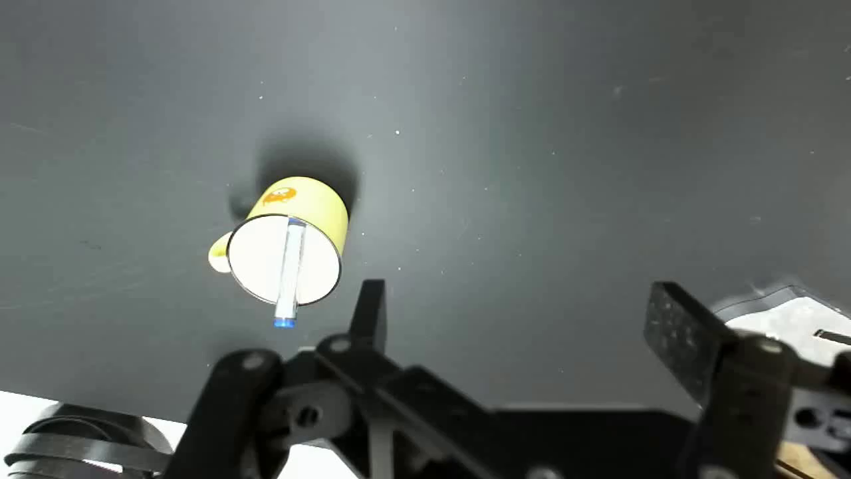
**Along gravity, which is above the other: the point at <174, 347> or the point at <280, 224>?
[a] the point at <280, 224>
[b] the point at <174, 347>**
[a]

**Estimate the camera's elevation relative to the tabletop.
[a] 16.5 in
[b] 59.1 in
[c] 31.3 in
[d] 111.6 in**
[a]

